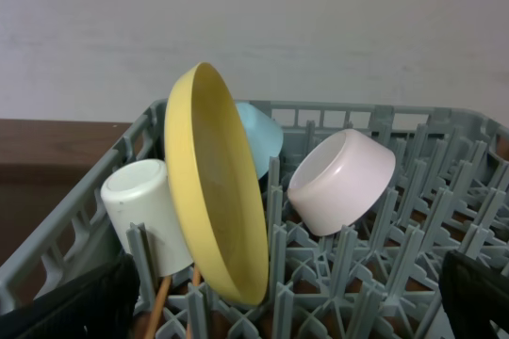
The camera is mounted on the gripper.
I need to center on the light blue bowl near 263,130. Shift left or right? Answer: Left.
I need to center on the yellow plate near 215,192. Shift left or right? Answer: Left.
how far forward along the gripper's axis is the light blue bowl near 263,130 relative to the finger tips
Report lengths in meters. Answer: 0.257m.
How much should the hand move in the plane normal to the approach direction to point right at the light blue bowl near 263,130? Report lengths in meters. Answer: Left 0.024m / down 0.033m.
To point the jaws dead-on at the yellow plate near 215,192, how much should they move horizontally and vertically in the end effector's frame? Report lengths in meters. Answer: Left 0.062m / down 0.063m.
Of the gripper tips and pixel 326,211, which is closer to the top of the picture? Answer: Pixel 326,211.
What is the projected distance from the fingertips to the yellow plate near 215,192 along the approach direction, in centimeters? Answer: 17.0cm.
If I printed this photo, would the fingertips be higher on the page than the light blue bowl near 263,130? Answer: No.
